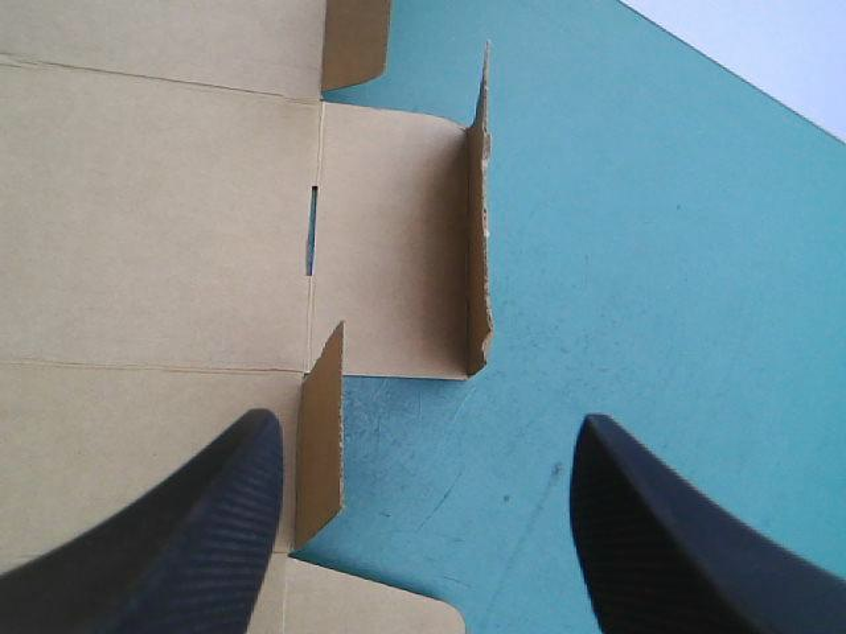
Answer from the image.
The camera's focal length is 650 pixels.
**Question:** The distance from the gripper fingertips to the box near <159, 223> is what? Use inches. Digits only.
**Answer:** 12.6

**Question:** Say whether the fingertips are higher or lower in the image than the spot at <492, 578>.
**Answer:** higher

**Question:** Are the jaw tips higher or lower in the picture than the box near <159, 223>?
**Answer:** lower

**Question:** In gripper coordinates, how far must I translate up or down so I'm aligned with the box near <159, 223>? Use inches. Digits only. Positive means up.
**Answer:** -1.2

